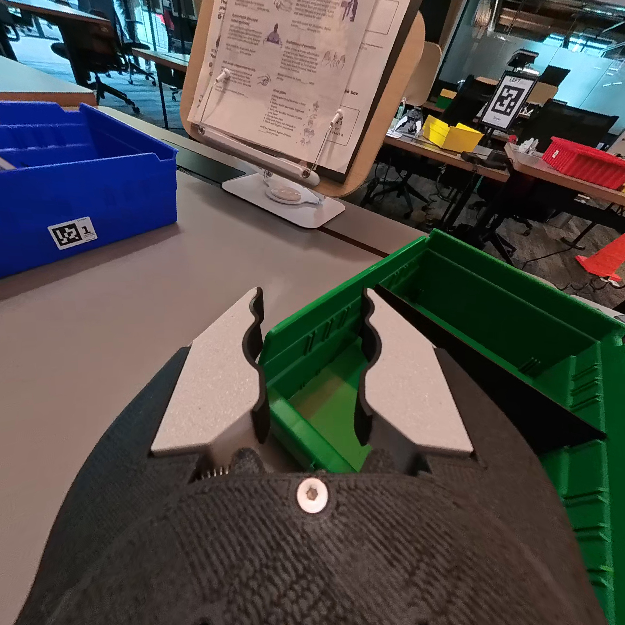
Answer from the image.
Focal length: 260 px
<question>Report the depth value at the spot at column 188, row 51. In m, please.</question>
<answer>3.4</answer>
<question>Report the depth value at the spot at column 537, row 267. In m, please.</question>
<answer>2.3</answer>
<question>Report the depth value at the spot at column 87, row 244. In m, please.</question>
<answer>0.3</answer>
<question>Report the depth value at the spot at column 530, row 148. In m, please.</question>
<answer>1.6</answer>
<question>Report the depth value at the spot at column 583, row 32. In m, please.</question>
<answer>4.5</answer>
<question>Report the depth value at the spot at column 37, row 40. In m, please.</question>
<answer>3.9</answer>
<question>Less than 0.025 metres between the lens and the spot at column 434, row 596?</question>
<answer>No.</answer>
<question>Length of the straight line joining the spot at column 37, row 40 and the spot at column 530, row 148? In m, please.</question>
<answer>6.6</answer>
